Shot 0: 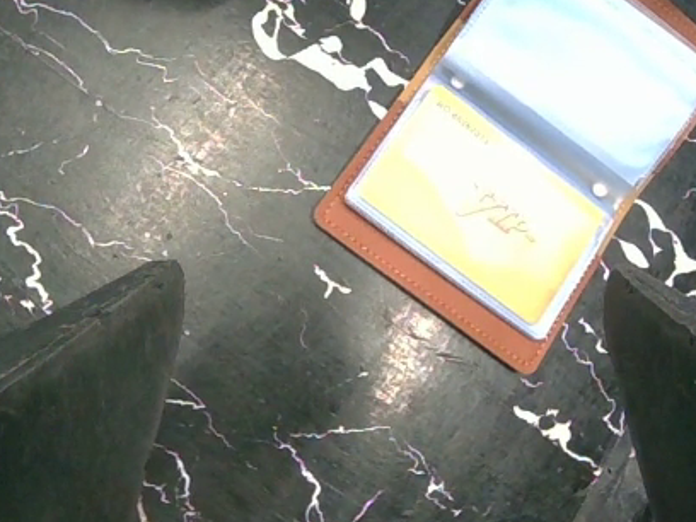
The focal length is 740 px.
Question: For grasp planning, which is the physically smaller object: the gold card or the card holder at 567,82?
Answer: gold card

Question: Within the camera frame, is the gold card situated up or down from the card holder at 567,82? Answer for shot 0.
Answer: down

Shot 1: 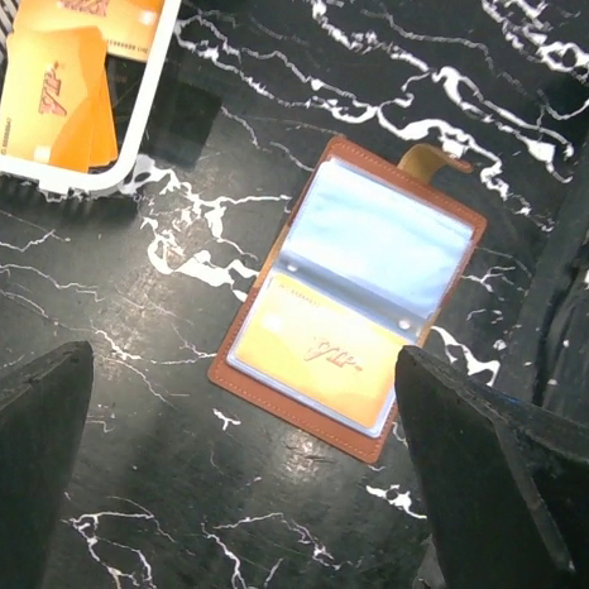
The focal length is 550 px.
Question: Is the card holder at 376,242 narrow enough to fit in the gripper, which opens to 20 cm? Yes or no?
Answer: Yes.

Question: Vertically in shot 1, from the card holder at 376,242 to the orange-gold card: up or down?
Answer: down

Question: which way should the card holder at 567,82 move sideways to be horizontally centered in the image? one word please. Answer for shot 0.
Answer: left

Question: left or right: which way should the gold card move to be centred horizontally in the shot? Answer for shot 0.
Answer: left

